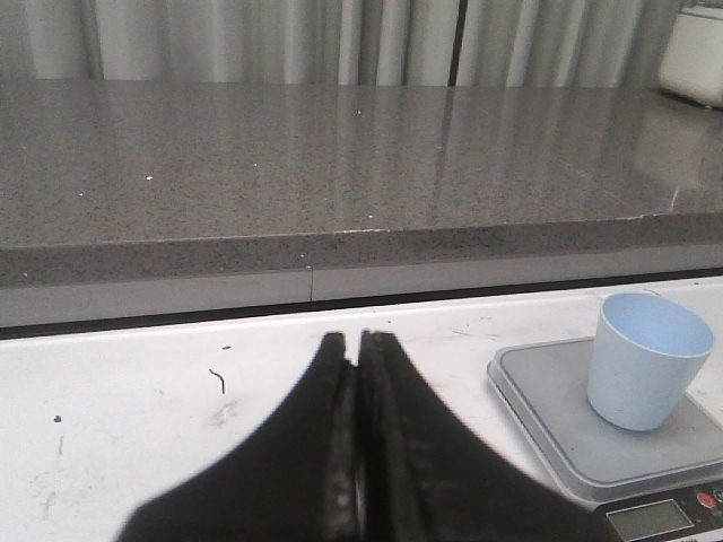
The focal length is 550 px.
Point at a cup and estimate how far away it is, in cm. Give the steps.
Pixel: (646, 375)
Edge pixels: (609, 421), (670, 300)
Size in pixels = √((670 - 609)² + (421 - 300)²) = 136 px
Actual size ≈ 10.1 cm
Depth = focal length · actual size / size in pixels = 550 · 10.1 / 136 = 40.8 cm
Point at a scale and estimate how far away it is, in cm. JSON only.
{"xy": [653, 480], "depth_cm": 38.4}
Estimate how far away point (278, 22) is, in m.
1.040
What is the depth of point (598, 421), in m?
0.420
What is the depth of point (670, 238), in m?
0.650
